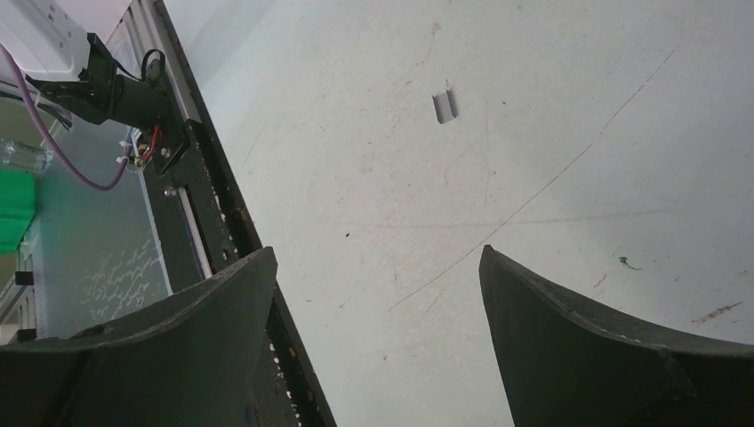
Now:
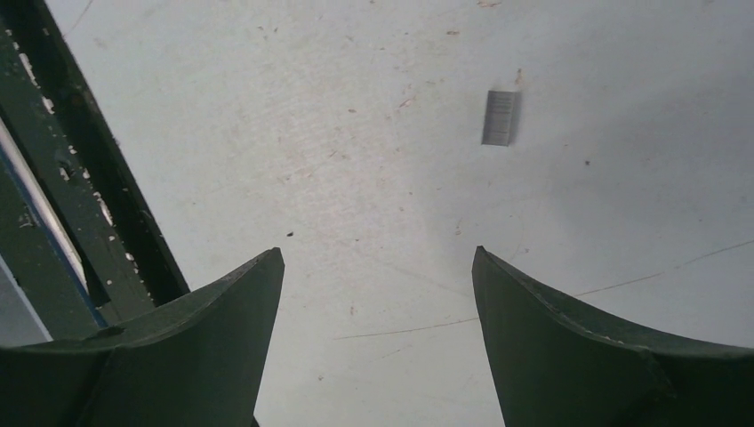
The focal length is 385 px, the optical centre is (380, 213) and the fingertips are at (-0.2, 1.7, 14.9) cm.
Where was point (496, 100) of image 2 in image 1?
[439, 100]
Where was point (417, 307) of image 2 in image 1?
[439, 252]
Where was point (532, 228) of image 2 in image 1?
[490, 156]
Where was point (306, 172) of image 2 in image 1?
[351, 189]
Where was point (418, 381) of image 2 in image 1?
[460, 324]
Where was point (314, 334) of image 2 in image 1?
[373, 311]
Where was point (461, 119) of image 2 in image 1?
[425, 118]
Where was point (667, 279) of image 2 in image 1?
[599, 144]
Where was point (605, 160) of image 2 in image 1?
[513, 96]
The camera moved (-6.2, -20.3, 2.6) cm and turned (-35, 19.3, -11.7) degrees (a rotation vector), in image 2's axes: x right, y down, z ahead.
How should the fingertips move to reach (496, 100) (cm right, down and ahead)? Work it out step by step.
Same point in image 1: (439, 100)
Lens distortion: small
Without the rotation = (439, 100) rotated by (35, -19.3, 11.7) degrees = (367, -255)
Shift in y = -255 - 100 = -355 px
Pixels from centre = -255 - 213 = -468 px
Depth = (focal length * move down - pixels from centre * move ahead) / shift = (385 * (-20.3) - (-468) * 2.6) / (-355) = (-7815.5 - (-1216.8)) / (-355) = -6598.7 / (-355) = 18.6 cm
Right of the camera = (x - centre x) * depth / focal length = (496 - 380) * 18.6 / 385 = 5.6 cm
Down from the camera = (y - centre y) * depth / focal length = (100 - 213) * 18.6 / 385 = -5.5 cm
From the fingertips = (right, down, depth) - fingertips = (5.6, -5.5, 18.6) - (-0.2, 1.7, 14.9) = (5.8, -7.2, 3.7) cm
Would closing now pinch that exact spot? no
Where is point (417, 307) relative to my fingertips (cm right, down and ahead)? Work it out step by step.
Same point in image 1: (439, 252)
Lens distortion: small
Without the rotation = (439, 252) rotated by (35, -19.3, 11.7) degrees = (321, -5)
Shift in y = -5 - 307 = -312 px
Pixels from centre = -5 - 213 = -218 px
Depth = (focal length * move down - pixels from centre * move ahead) / shift = (385 * (-20.3) - (-218) * 2.6) / (-312) = (-7815.5 - (-566.8)) / (-312) = -7248.7 / (-312) = 23.2 cm
Right of the camera = (x - centre x) * depth / focal length = (417 - 380) * 23.2 / 385 = 2.2 cm
Down from the camera = (y - centre y) * depth / focal length = (307 - 213) * 23.2 / 385 = 5.7 cm
From the fingertips = (right, down, depth) - fingertips = (2.2, 5.7, 23.2) - (-0.2, 1.7, 14.9) = (2.4, 4.0, 8.3) cm
Would closing now pinch that exact spot? no
